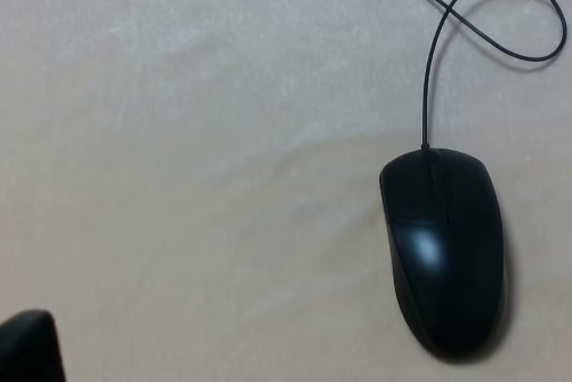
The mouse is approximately 2.1 in in width.
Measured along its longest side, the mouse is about 4.3 in.
